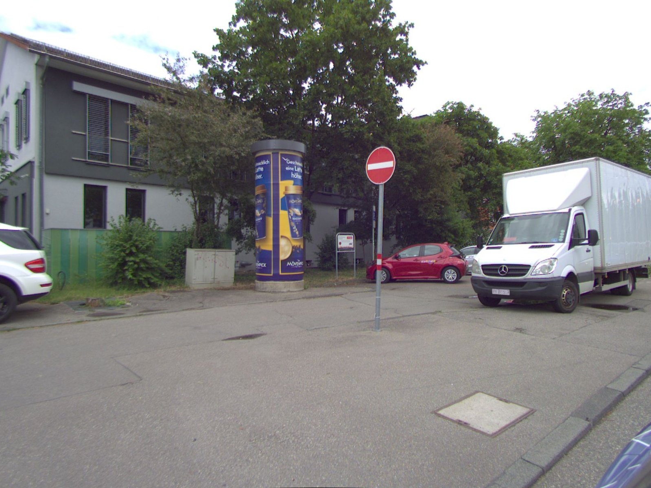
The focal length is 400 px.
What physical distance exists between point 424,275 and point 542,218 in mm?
5332

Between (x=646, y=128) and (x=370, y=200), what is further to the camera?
(x=646, y=128)

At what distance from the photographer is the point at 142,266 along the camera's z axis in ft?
38.0

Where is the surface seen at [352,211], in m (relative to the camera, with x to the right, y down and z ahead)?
(1.78, -2.03, 26.04)

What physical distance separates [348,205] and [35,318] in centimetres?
1605

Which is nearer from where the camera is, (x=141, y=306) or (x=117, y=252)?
(x=141, y=306)

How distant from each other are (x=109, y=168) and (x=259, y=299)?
9610 millimetres

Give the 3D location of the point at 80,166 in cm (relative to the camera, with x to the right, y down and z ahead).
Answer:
(-905, -273, 1476)

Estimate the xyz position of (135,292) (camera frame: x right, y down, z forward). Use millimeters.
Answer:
(-5137, 1251, 10852)

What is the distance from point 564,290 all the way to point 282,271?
682 centimetres

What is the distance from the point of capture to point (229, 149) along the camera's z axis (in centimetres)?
1205

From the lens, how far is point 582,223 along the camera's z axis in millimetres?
9745

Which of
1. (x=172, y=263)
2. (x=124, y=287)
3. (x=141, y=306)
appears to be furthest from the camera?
(x=172, y=263)

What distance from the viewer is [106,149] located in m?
15.4

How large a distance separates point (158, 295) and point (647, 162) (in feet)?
151

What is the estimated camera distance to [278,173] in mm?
11334

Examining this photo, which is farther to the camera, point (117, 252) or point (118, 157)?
point (118, 157)

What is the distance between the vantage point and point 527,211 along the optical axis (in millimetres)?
9819

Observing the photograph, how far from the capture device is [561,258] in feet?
27.2

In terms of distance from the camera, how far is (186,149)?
10.8 metres

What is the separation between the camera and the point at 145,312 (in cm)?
841

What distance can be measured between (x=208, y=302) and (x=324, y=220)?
1508 centimetres

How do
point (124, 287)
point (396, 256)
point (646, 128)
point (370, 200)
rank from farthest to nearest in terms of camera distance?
point (646, 128)
point (370, 200)
point (396, 256)
point (124, 287)
